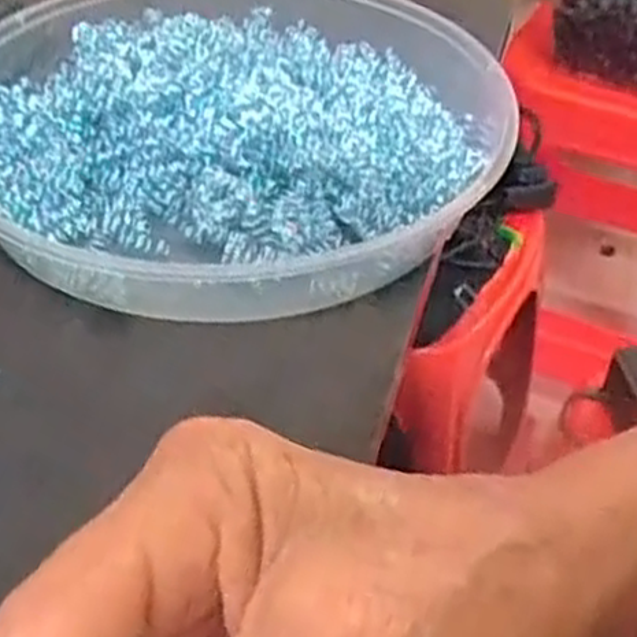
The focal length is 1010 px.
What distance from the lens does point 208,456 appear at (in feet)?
0.59

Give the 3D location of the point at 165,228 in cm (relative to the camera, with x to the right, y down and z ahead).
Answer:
(-6.1, -3.6, 39.7)

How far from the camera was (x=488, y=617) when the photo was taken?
17.1 centimetres

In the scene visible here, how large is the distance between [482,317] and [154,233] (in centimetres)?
52.7

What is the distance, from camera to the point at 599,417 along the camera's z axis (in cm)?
69.4

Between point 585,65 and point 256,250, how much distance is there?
2.519 feet

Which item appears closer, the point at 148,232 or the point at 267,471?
the point at 267,471

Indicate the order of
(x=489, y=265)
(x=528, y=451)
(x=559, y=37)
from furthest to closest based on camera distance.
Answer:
(x=528, y=451)
(x=559, y=37)
(x=489, y=265)

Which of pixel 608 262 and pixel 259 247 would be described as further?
pixel 608 262

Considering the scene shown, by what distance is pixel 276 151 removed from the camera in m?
0.41

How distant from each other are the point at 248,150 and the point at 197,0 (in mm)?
131

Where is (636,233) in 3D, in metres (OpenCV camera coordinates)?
(0.472, -0.126, 1.487)

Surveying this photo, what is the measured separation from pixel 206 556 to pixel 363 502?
0.03 m

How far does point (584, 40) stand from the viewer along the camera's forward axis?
40.58 inches

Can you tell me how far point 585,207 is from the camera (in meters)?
1.46

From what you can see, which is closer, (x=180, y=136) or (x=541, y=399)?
(x=180, y=136)

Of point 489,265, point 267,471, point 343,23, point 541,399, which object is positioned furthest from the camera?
point 541,399

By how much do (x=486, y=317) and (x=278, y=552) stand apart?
72.3 cm

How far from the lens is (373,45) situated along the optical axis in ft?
1.59

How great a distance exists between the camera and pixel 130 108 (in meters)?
0.42

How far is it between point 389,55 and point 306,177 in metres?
0.11

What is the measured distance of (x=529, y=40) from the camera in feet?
3.45

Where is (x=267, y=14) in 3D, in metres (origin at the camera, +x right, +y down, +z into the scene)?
(-0.025, -0.151, 0.498)
